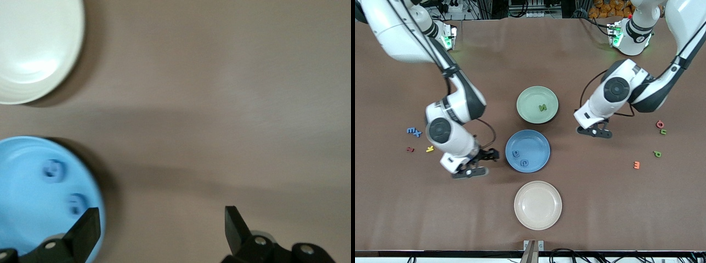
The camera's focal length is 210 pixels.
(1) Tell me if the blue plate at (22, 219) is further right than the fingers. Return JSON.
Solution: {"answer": false}
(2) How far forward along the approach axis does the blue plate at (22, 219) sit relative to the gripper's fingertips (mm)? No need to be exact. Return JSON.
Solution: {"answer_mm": 126}
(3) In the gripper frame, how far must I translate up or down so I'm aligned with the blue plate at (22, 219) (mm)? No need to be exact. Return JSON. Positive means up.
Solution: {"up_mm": -78}
